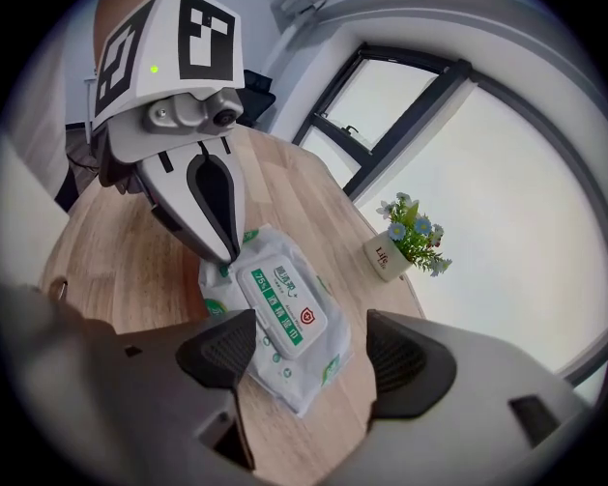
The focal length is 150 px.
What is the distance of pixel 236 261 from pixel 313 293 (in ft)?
0.30

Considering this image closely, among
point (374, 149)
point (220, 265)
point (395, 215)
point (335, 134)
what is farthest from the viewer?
point (335, 134)

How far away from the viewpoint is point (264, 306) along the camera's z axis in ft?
0.41

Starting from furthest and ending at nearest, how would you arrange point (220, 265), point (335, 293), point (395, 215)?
point (395, 215) > point (335, 293) > point (220, 265)

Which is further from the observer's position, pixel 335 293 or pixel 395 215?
pixel 395 215

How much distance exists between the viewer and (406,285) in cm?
39.5

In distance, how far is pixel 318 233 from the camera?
0.31 m

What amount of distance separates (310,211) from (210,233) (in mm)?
269

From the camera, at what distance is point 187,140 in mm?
72

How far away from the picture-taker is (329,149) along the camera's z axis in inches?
40.59

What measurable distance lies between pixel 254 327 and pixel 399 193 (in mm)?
401

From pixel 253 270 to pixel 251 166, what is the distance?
301 millimetres

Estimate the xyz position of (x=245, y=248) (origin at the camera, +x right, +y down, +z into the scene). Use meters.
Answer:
(-0.064, 0.006, 0.153)

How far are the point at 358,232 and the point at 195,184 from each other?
0.41 meters

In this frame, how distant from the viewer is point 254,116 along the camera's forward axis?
1.05 meters

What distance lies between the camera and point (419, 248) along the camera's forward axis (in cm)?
28.0

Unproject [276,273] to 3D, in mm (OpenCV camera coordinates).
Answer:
(-28, 32, 149)

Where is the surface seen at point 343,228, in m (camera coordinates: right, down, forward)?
(0.106, -0.039, 0.383)

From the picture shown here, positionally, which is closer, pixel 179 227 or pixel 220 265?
pixel 179 227

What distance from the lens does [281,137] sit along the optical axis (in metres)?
1.23

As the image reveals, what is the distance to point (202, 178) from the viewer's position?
11.4 cm

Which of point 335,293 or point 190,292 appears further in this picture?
point 335,293

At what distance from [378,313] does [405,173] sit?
0.89m
